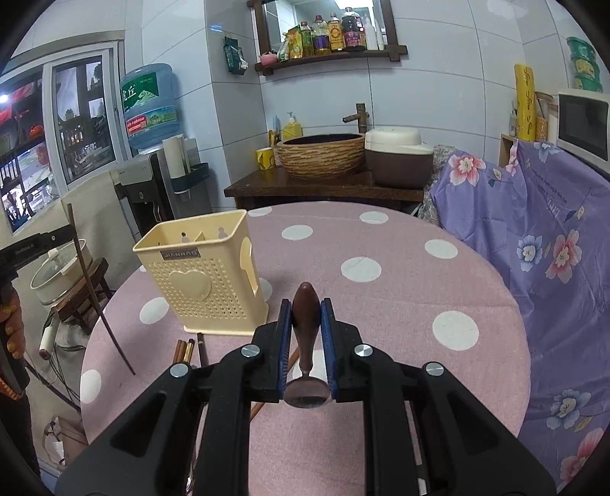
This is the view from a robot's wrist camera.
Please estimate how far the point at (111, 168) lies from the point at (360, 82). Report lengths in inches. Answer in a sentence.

As the crow flies, the point at (111, 168) to the point at (360, 82) is 50.5 inches.

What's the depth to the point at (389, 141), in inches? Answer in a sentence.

Along the camera's viewing axis, the point at (389, 141) is 24.3 inches out.

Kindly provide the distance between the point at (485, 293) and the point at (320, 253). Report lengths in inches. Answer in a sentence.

A straight line from the point at (485, 293) to the point at (320, 253) would be 12.4 inches long.

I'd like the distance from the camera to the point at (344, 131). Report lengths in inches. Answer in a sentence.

The z-distance from the camera to the point at (344, 131) is 42.5 inches.

